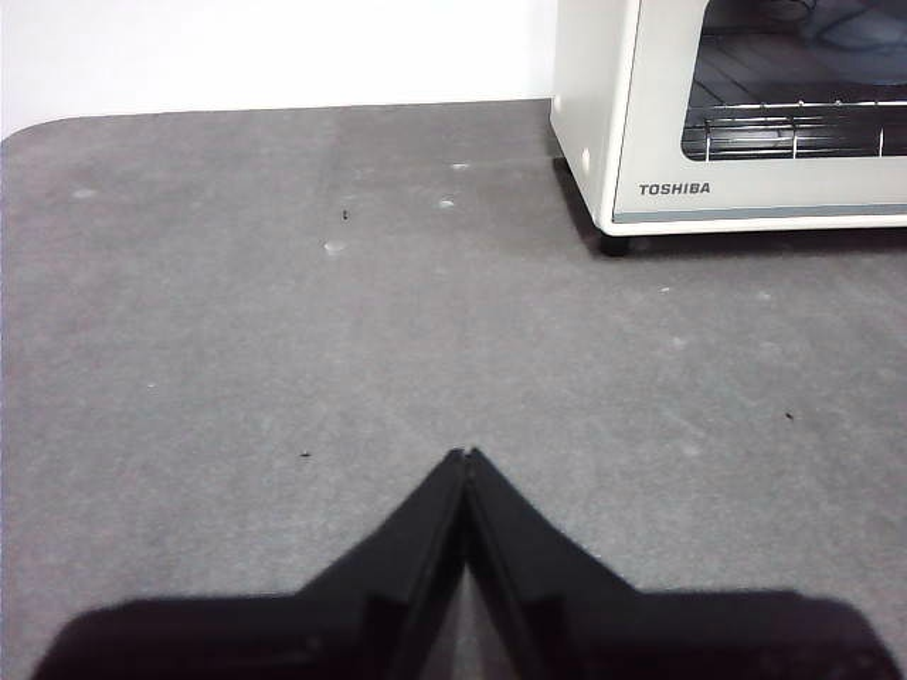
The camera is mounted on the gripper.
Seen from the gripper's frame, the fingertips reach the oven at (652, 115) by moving 10.0 centimeters right, 6.3 centimeters up and 26.2 centimeters forward.
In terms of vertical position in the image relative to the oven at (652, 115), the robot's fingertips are further down.
